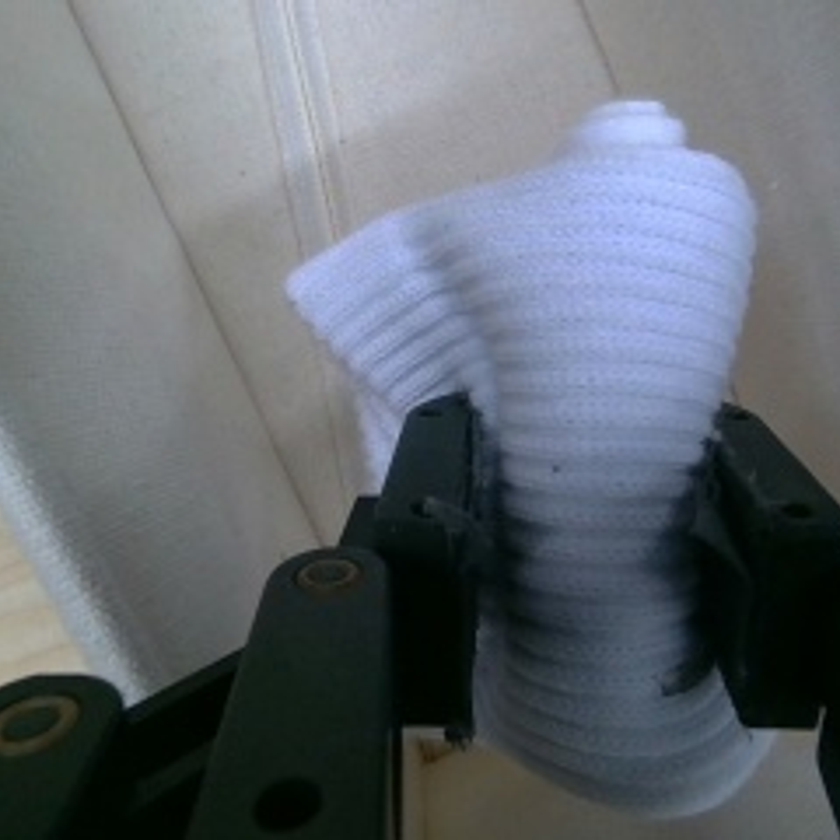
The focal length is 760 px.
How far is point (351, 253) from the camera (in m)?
0.106
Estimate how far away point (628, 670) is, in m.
0.093
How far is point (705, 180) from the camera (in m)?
0.095
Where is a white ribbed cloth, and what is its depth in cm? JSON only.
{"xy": [593, 435], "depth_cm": 9.2}
